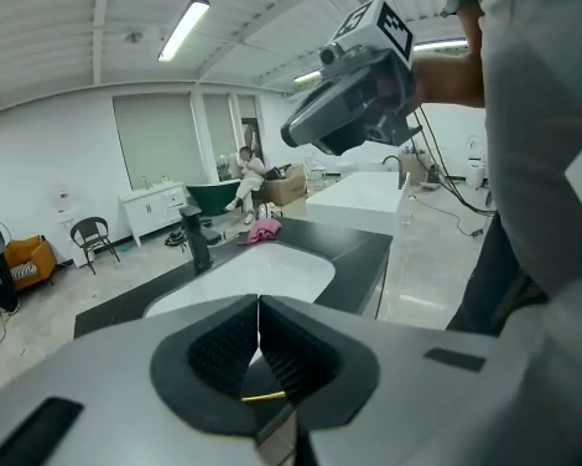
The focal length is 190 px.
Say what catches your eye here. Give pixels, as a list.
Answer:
- spoon (264, 395)

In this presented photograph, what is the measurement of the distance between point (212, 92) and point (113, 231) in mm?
3403

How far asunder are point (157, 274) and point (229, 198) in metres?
1.922

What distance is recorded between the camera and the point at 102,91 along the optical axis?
1473 millimetres

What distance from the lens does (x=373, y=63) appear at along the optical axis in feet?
0.446

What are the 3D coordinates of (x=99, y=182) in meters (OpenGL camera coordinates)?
(-2.930, 0.688, -1.907)

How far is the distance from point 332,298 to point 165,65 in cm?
379.1

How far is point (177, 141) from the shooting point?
2.846 meters

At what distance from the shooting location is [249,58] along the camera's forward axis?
97.43 inches

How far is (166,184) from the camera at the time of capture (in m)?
2.589

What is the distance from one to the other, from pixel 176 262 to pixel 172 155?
2184mm

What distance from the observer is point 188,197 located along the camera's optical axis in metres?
3.072

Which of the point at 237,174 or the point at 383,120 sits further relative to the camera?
the point at 237,174

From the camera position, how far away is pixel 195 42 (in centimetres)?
159.1

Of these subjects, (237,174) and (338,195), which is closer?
(338,195)

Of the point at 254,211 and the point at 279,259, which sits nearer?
the point at 279,259

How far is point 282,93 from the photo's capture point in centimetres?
450.5

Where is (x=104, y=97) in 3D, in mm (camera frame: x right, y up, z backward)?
(-2870, 2074, -1547)
